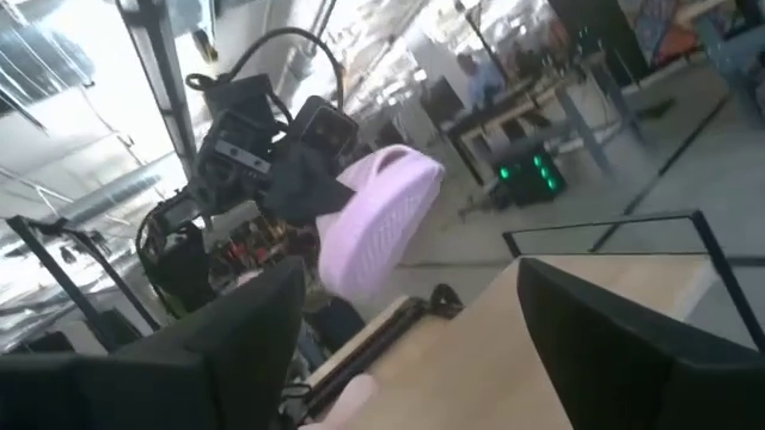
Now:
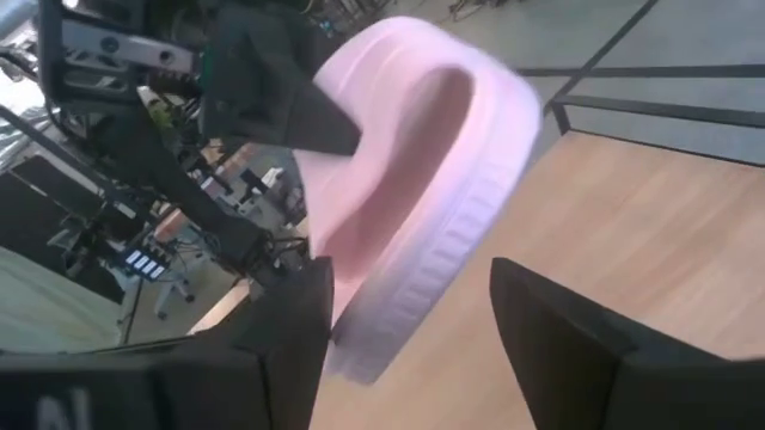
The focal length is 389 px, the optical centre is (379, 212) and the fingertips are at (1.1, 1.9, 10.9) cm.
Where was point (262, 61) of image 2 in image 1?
[309, 169]
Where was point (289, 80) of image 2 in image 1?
[321, 178]
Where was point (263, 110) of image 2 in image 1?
[305, 193]
